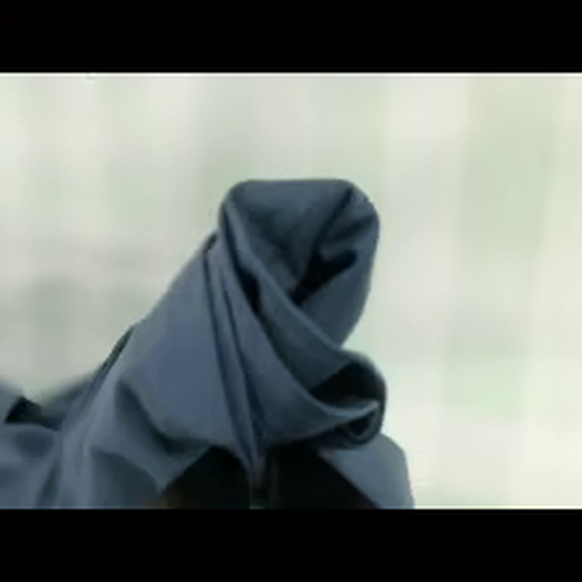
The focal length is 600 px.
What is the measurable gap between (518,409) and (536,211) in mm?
94

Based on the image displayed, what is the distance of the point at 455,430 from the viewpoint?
31.0 cm

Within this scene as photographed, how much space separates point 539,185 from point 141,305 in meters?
0.247

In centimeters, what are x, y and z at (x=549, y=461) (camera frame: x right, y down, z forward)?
(14.1, 6.6, 28.5)

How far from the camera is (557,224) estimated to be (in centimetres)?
26.6

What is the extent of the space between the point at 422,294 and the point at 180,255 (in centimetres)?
15.2

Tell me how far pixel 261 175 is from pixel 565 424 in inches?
7.89

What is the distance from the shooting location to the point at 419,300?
0.307m

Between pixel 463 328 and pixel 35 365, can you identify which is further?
pixel 35 365

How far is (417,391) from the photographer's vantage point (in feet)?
1.040

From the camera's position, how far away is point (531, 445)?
28.9cm

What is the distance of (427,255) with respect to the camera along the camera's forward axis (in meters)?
0.299

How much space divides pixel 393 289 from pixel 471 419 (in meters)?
0.077

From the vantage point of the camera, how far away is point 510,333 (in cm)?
28.7

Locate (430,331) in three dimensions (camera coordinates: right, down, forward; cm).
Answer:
(9.2, 0.4, 30.8)

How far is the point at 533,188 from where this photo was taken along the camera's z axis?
10.51 inches

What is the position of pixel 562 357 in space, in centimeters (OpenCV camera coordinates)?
(14.3, 1.6, 27.6)

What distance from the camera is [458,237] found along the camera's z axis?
28.8 cm

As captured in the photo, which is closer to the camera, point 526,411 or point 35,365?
point 526,411

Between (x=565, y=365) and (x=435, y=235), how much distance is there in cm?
8.5
